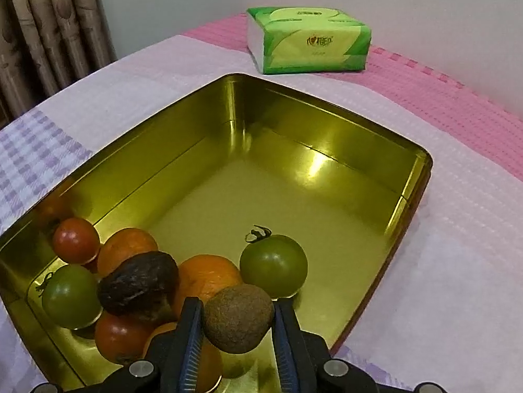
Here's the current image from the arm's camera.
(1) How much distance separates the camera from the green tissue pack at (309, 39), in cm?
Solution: around 30.6 centimeters
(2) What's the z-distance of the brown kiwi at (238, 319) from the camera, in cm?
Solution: around 10.5 centimeters
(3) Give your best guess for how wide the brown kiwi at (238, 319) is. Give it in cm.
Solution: around 2.4 centimeters
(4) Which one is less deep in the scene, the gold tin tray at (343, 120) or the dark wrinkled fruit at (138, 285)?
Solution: the dark wrinkled fruit
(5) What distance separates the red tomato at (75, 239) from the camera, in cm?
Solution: around 18.1 centimeters
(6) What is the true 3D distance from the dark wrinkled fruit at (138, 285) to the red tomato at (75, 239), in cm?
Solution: around 7.9 centimeters
